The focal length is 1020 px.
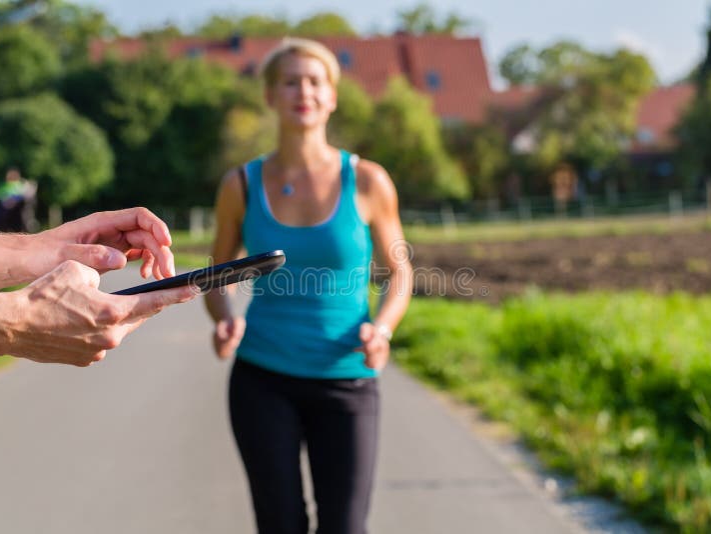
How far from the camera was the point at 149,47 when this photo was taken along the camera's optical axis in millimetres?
46911

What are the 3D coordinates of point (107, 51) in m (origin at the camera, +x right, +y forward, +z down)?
(-11.64, 47.66, -10.09)

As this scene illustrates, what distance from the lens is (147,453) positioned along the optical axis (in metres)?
5.92

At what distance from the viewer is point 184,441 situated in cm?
621

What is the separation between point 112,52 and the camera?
4701 cm

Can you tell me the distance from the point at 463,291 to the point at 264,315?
10612 mm

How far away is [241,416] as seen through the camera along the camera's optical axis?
321 centimetres

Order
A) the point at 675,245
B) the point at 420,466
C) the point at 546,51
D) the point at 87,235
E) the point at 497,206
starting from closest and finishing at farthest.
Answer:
1. the point at 87,235
2. the point at 420,466
3. the point at 675,245
4. the point at 497,206
5. the point at 546,51

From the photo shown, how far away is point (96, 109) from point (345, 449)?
149ft

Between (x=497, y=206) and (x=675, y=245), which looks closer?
(x=675, y=245)

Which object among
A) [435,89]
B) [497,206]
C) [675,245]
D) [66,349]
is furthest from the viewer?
[435,89]

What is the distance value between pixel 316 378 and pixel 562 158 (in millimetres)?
45124

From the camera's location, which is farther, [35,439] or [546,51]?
[546,51]

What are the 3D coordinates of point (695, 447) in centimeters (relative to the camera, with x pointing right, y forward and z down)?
(171, 515, 90)

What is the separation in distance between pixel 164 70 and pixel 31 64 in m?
6.53

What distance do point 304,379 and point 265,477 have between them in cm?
32

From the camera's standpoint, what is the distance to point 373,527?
177 inches

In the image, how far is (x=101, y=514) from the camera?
15.7 feet

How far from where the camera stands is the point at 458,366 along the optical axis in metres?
8.08

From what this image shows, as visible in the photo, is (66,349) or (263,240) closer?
(66,349)

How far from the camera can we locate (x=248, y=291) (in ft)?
12.0

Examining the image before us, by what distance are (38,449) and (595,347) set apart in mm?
3855

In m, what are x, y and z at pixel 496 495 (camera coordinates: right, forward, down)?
(0.67, 4.86, 1.08)
